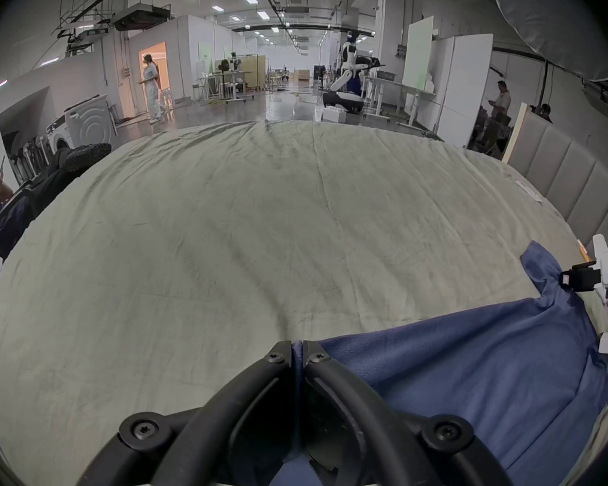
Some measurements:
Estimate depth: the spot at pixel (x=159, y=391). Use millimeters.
about 126 mm
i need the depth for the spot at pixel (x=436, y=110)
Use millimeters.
about 2606 mm
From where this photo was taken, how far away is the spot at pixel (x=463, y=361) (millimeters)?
about 131 mm
